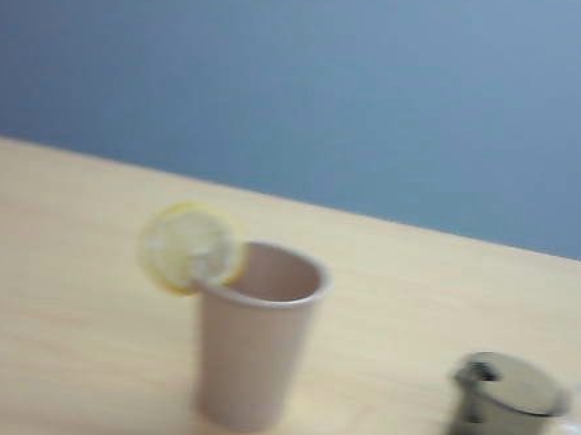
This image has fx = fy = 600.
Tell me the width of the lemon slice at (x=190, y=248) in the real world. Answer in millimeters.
About 52 mm
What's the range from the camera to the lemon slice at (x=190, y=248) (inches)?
About 12.4 in
